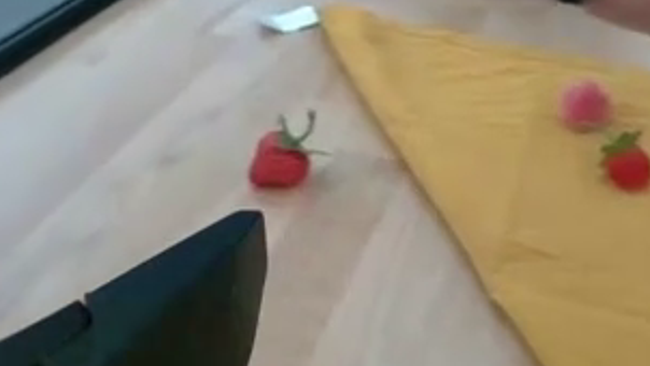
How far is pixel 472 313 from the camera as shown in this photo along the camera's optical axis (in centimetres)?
31.9

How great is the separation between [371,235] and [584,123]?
0.15 metres

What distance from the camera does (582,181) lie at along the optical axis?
0.37 meters

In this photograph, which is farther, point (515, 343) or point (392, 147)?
point (392, 147)

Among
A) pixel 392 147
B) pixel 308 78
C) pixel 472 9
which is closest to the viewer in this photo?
pixel 392 147

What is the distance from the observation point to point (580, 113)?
0.40 metres

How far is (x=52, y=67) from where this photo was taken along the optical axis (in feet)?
1.89

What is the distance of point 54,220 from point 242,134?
0.12m

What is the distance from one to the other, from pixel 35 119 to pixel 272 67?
16.9 centimetres

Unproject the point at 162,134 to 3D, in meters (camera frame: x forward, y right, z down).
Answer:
(0.476, -0.106, -0.033)

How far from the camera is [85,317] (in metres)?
0.07

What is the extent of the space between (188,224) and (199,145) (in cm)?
7.8

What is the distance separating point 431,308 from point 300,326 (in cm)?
6.1

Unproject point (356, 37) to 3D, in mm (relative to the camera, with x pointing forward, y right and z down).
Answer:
(519, 24, -109)

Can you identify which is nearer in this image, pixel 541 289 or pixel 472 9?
pixel 541 289

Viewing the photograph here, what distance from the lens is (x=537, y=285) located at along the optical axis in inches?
12.44

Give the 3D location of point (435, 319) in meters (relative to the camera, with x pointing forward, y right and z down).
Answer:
(0.319, 0.051, 0.062)

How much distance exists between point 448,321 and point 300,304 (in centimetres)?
7.1

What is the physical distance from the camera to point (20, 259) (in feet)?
1.30

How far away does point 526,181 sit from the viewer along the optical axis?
375 mm

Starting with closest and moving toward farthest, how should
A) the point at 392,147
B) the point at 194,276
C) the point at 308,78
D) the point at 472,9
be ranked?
1. the point at 194,276
2. the point at 392,147
3. the point at 308,78
4. the point at 472,9

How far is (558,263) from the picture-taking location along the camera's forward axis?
1.061 ft

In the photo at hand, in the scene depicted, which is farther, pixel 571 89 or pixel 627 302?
pixel 571 89
